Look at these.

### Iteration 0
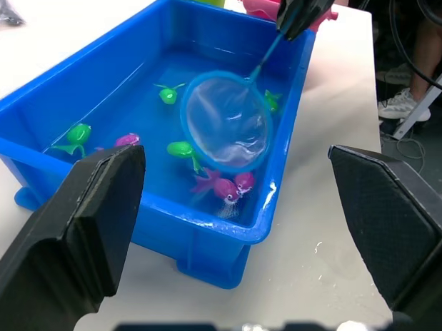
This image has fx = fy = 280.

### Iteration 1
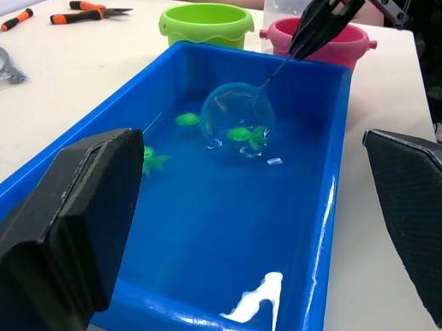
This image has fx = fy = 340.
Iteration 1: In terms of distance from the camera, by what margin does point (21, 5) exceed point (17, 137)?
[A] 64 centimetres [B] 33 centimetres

B

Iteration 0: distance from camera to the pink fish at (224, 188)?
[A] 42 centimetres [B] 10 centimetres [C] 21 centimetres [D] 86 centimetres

C

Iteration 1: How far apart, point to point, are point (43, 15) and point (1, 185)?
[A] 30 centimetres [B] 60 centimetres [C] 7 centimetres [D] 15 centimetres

B

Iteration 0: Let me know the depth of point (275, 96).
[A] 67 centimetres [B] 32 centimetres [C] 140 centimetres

B

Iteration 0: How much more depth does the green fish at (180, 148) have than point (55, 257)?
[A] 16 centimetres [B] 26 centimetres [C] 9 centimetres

A

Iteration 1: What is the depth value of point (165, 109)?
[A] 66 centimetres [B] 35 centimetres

B

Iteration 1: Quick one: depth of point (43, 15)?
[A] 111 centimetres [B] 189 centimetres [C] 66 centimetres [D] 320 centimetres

C

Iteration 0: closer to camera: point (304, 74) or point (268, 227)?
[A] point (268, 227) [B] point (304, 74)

A

